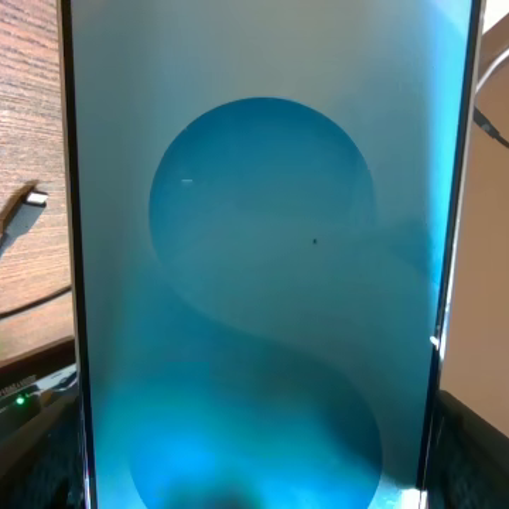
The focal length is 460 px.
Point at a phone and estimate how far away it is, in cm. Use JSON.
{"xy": [265, 113], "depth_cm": 8.1}
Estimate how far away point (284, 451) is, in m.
0.094
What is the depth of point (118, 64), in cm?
8.0
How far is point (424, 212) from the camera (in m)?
0.084
